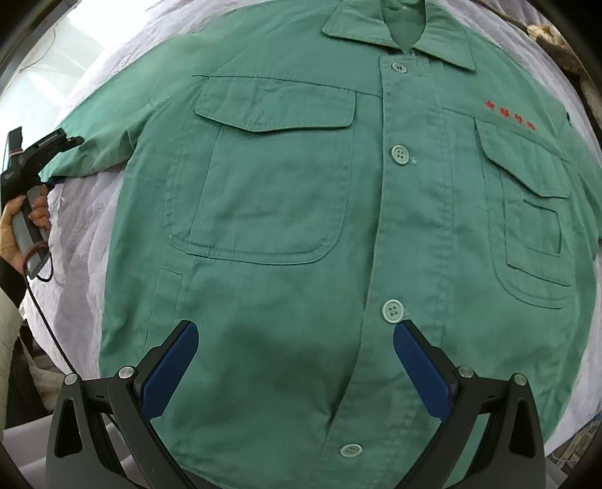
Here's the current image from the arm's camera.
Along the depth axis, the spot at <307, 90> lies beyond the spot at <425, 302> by 0.031 m.
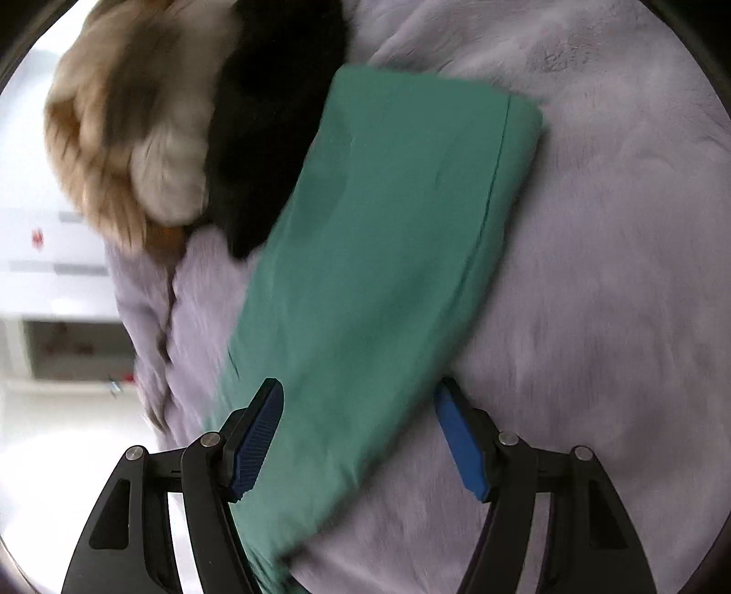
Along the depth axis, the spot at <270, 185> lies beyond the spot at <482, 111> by 0.096 m.
